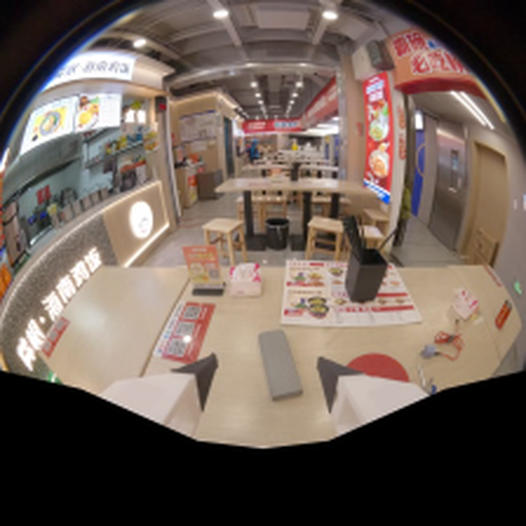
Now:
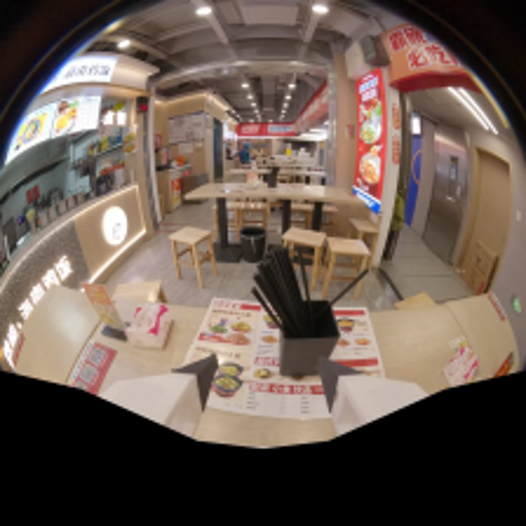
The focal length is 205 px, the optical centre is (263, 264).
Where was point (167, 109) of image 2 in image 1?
[177, 108]
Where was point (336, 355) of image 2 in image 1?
[381, 290]
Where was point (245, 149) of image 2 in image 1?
[252, 145]
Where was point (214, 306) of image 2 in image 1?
[290, 265]
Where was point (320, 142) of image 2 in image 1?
[325, 137]
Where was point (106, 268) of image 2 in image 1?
[134, 261]
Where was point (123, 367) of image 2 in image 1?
[227, 314]
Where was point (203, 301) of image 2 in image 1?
hidden
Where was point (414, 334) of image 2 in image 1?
[428, 282]
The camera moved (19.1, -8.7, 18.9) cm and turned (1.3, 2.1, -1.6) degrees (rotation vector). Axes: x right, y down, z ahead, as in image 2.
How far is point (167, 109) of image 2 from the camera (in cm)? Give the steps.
In image 1: (177, 108)
Lens distortion: too large to triangulate
Estimated depth ≈ 347.2 cm
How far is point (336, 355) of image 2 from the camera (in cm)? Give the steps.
In image 1: (381, 290)
Lens distortion: too large to triangulate
Estimated depth ≈ 38.1 cm
